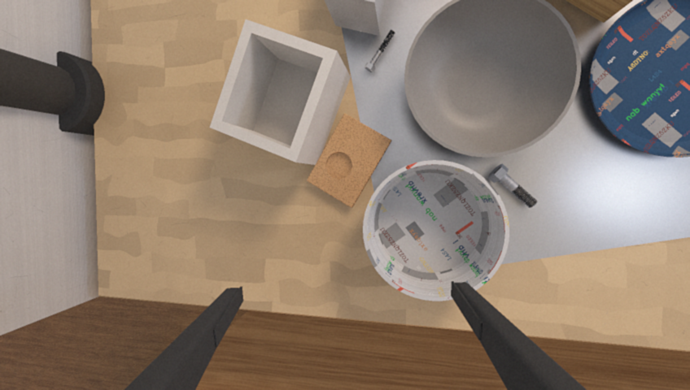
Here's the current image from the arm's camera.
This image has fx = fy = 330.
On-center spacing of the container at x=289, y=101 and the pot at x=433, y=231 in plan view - 17.8 cm
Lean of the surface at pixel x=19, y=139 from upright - 0°
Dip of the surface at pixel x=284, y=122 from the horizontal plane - 0°
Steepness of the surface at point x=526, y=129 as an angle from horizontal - 56°
